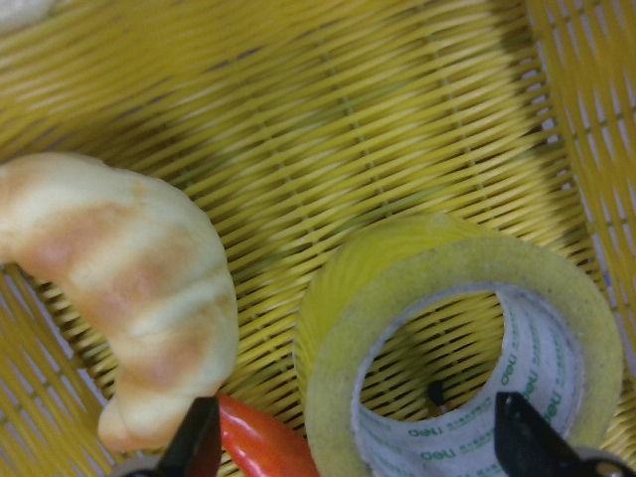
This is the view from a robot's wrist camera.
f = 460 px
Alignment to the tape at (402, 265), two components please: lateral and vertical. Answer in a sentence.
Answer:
Slide 1.3 cm right and 5.2 cm up.
